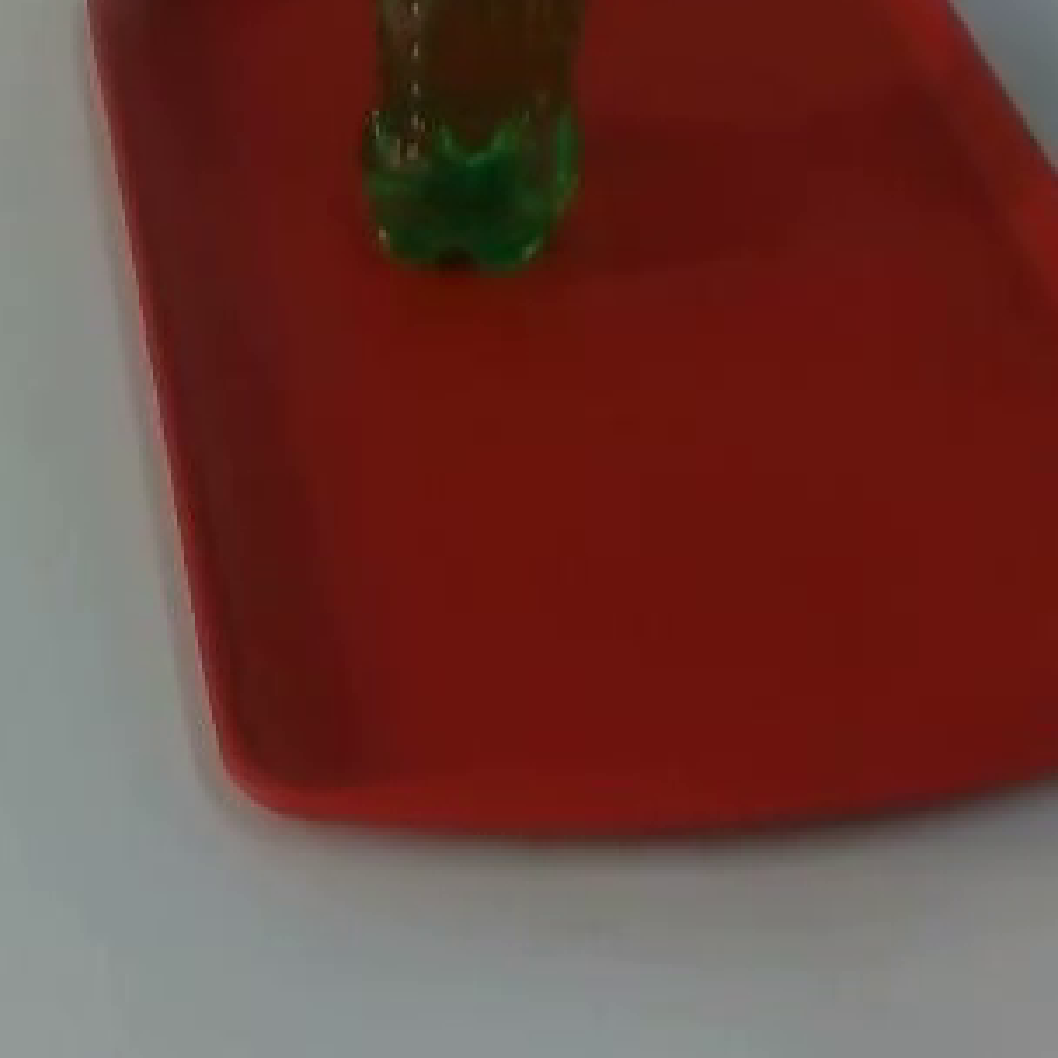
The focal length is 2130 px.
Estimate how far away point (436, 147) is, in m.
0.559
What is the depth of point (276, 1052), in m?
0.439
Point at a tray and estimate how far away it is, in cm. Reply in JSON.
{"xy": [701, 544], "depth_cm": 52.2}
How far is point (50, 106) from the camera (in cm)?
64.5
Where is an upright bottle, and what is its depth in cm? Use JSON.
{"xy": [482, 8], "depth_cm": 52.0}
